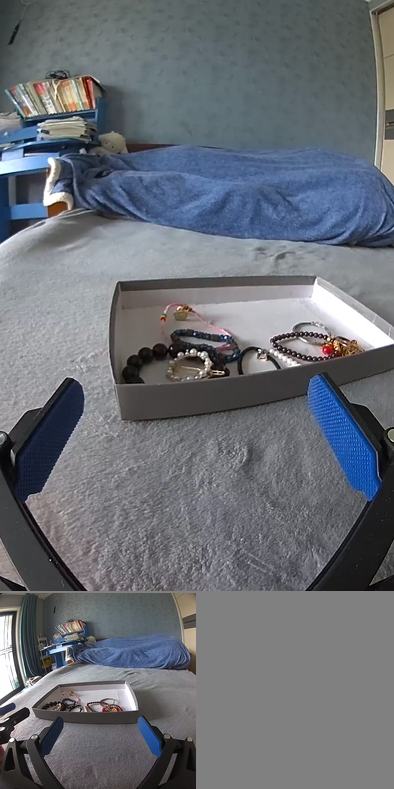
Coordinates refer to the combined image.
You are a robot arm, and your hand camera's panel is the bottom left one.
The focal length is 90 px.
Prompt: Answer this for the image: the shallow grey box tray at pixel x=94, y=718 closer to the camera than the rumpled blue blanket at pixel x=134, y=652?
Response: Yep.

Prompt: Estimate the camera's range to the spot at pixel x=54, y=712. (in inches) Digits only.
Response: 8.1

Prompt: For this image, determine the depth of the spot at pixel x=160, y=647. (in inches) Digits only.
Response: 26.6

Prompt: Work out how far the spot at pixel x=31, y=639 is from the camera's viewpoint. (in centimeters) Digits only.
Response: 137.9

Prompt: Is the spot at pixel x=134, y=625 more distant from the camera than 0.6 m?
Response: Yep.

